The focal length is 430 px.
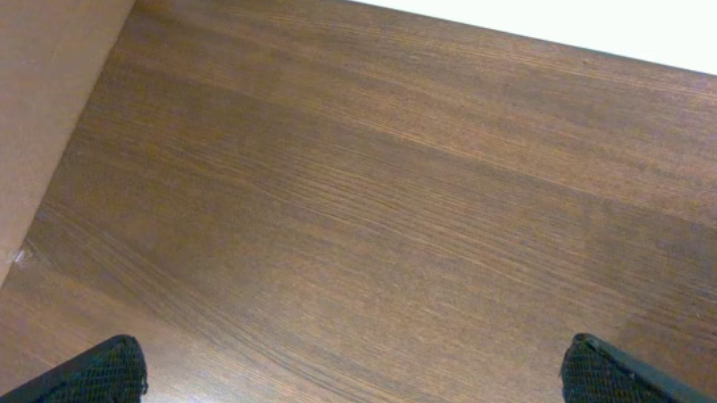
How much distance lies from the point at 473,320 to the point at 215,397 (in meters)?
0.279

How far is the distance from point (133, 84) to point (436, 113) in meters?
0.393

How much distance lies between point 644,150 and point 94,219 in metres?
0.616

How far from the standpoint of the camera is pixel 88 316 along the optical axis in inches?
19.66

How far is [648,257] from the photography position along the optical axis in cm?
39.3

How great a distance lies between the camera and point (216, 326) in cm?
46.4

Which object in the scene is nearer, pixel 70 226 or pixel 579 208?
pixel 579 208

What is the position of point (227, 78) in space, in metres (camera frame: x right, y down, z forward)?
(-0.161, -0.151, 0.529)

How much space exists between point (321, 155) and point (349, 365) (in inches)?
8.78

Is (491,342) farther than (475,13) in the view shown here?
No

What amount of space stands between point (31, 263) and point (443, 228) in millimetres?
506

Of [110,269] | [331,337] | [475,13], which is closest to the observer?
[331,337]

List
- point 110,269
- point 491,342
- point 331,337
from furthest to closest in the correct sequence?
1. point 110,269
2. point 331,337
3. point 491,342

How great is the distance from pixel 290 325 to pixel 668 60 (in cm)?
46.6

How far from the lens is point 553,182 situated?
0.425m

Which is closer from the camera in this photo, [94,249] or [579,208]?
[579,208]

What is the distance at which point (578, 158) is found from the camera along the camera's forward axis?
0.425 m

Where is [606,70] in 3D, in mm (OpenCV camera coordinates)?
(254, -134, 438)

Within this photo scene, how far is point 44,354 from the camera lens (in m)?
0.501

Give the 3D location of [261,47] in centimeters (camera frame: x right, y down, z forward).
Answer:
(-11.9, -19.0, 52.8)

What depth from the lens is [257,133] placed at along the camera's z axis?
0.504 meters

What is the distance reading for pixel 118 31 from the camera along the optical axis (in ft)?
1.902

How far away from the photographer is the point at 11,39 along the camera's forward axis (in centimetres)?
46.5
